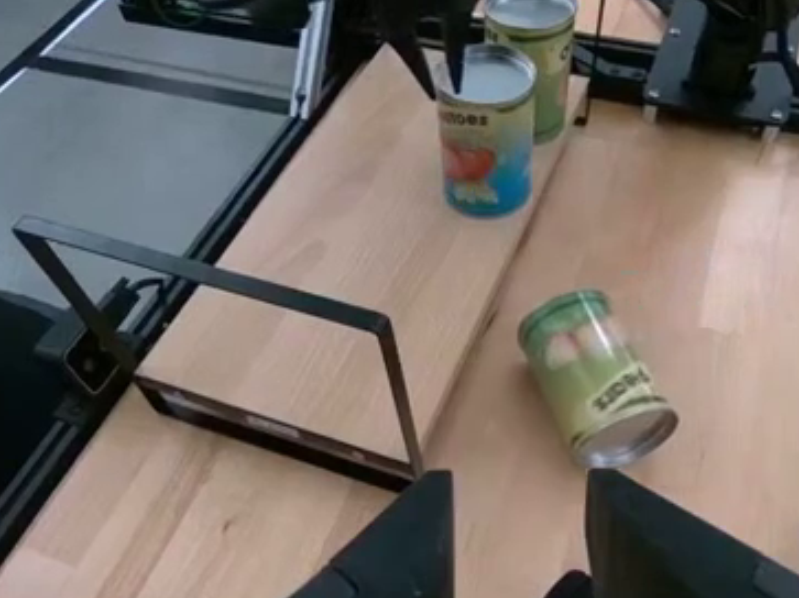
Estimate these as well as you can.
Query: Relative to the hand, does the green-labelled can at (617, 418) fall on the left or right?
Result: right
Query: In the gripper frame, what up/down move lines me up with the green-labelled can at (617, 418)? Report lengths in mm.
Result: down: 106 millimetres
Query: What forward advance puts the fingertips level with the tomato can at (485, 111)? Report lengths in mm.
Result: 392 millimetres
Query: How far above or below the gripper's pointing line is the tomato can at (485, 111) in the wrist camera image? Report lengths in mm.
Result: up: 62 millimetres
